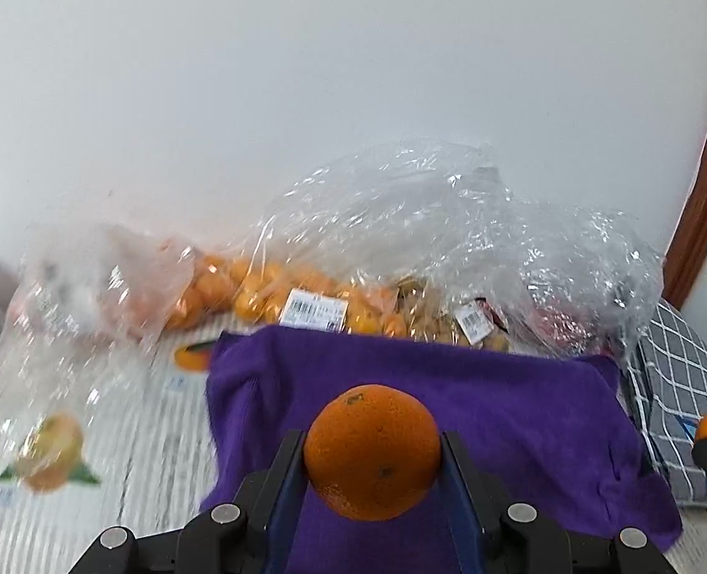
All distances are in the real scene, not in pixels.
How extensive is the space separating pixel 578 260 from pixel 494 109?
200 mm

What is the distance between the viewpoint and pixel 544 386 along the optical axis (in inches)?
12.93

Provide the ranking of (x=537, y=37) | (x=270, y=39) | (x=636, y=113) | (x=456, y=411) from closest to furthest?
(x=456, y=411) → (x=270, y=39) → (x=537, y=37) → (x=636, y=113)

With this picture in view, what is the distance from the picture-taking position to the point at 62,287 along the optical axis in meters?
0.247

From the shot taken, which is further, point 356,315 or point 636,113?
point 636,113

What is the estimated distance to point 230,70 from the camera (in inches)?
13.29

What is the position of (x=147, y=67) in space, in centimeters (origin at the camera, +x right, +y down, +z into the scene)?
(-21.6, -23.9, 31.4)

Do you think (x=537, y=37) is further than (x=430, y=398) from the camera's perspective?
Yes

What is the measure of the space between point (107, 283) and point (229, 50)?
0.838 ft

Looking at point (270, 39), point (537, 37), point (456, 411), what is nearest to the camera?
point (456, 411)

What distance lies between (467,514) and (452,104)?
0.422m

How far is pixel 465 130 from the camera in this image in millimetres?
410

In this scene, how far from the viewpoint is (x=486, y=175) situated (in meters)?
0.429

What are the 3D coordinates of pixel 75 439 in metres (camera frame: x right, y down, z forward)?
(-0.203, 0.100, 0.207)

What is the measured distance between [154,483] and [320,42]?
413mm

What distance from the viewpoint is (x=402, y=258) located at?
40.1cm

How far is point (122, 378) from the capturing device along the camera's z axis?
0.262m

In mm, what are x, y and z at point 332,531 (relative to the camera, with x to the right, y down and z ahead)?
(-14, 144, 194)

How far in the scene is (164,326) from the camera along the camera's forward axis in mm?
317

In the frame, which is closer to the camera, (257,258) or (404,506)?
(404,506)

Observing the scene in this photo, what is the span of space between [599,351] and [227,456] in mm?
387

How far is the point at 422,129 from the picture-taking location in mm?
403

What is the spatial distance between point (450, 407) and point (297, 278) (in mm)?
186
